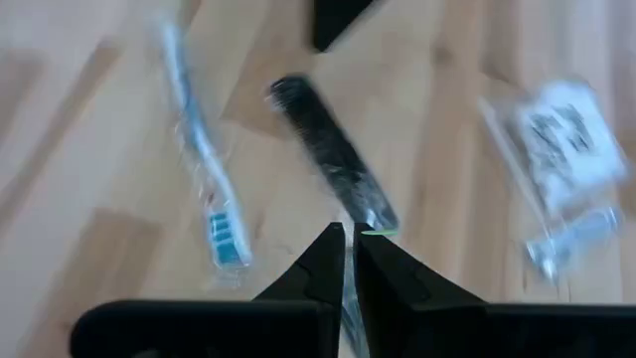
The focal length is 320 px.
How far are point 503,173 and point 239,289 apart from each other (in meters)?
0.204

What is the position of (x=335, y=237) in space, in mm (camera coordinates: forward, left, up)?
(91, -5, -16)

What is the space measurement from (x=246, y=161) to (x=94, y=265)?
98 mm

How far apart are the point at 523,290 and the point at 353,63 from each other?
200 millimetres

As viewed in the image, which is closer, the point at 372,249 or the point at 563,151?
the point at 372,249

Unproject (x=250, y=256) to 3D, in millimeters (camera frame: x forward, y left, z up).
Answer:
(186, 39, -43)

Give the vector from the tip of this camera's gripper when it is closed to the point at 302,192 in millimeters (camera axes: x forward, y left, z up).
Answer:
(95, 20, 11)

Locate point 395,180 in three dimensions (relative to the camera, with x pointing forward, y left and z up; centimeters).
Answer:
(22.1, -5.3, 0.0)

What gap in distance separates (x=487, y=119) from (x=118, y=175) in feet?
0.858

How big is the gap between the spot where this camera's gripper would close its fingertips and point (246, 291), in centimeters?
9.7

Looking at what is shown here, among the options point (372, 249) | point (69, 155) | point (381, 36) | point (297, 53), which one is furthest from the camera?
point (381, 36)

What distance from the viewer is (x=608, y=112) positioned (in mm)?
285

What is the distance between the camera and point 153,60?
0.686ft

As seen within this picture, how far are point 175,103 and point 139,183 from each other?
2.13 inches

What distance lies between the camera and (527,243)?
0.228 m

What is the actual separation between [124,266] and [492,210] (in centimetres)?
23.7

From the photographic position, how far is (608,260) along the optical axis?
23.9cm

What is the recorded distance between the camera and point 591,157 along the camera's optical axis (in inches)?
9.47

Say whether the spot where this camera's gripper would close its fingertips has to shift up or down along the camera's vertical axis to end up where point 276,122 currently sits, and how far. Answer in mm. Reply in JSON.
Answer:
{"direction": "up", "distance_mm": 57}

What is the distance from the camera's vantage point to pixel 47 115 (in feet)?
0.607

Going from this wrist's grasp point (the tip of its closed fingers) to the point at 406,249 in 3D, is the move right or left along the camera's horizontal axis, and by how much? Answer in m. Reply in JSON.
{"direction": "right", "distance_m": 0.047}

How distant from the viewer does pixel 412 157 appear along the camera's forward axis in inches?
9.02

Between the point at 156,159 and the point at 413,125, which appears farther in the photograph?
the point at 413,125

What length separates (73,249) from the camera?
0.551 ft

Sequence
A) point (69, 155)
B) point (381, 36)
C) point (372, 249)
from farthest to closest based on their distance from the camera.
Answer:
point (381, 36)
point (69, 155)
point (372, 249)

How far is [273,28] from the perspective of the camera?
0.237m
